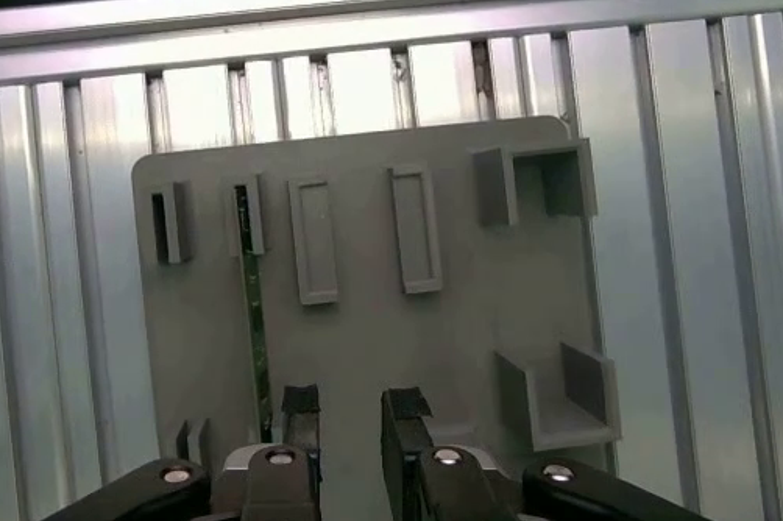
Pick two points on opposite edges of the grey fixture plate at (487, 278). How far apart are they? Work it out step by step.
Real span ~ 20.9 cm
Edge pixels: (151, 358), (592, 314)
Apparent span = sqrt((592 - 151)**2 + (358 - 314)**2) = 443 px
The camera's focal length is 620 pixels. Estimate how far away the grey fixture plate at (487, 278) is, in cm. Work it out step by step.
Depth = focal length * real span / apparent span = 620 * 20.9 / 443 = 29.3 cm
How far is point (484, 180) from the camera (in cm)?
28.0
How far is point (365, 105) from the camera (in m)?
0.299
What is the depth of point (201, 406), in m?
0.284
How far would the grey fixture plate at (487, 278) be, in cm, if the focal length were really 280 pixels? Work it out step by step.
Depth = focal length * real span / apparent span = 280 * 20.9 / 443 = 13.2 cm
